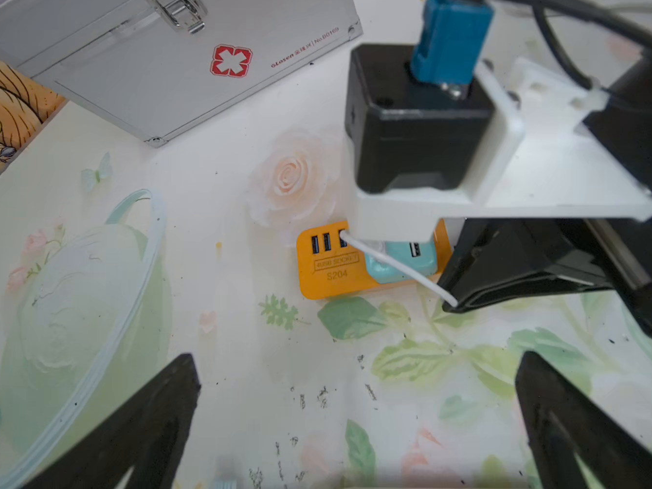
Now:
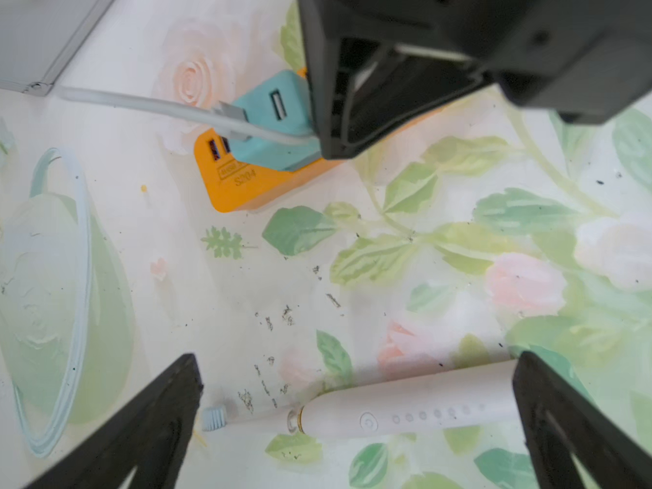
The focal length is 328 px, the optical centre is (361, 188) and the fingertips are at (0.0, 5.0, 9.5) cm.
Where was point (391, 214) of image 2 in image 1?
[437, 324]
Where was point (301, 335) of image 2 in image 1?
[331, 421]
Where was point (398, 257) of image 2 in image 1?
[438, 364]
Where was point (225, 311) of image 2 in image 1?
[261, 378]
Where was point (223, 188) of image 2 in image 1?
[315, 278]
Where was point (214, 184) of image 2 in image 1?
[307, 273]
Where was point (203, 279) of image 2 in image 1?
[249, 341]
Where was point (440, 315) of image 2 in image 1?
[468, 429]
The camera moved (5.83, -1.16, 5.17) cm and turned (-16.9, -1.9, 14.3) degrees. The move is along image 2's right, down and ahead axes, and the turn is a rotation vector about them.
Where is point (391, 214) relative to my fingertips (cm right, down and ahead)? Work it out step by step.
Match in image 1: (437, 324)
Lens distortion: small
Without the rotation = (437, 324) rotated by (16.9, 1.9, -14.3) degrees = (461, 199)
Shift in x = 461 − 391 = 70 px
Pixels from centre = 461 − 361 = 100 px
Depth = (focal length × move right − pixels from centre × move ahead) ÷ shift = (328 × 5.83 − 100 × 5.17) ÷ 70 = (1912.24 − 517) ÷ 70 = 1395.24 ÷ 70 = 19.9 cm
Right of the camera = (x − centre x) × depth ÷ focal length = (391 − 361) × 19.9 ÷ 328 = 1.8 cm
Down from the camera = (y − centre y) × depth ÷ focal length = (214 − 188) × 19.9 ÷ 328 = 1.6 cm
Offset = (right, down, depth) − fingertips = (1.8, 1.6, 19.9) − (0.0, 5.0, 9.5) = (1.8, -3.4, 10.4) cm
Would closing now pinch that exact spot? no
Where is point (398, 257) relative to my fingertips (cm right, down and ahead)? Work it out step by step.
Match in image 1: (438, 364)
Lens distortion: small
Without the rotation = (438, 364) rotated by (16.9, 1.9, -14.3) degrees = (468, 233)
Shift in x = 468 − 398 = 70 px
Pixels from centre = 468 − 361 = 107 px
Depth = (focal length × move right − pixels from centre × move ahead) ÷ shift = (328 × 5.83 − 107 × 5.17) ÷ 70 = (1912.24 − 553.19) ÷ 70 = 1359.05 ÷ 70 = 19.4 cm
Right of the camera ≈ 2.2 cm
Down from the camera ≈ 3.8 cm
Offset = (right, down, depth) − fingertips = (2.2, 3.8, 19.4) − (0.0, 5.0, 9.5) = (2.2, -1.2, 9.9) cm
Would closing now pinch that exact spot? no
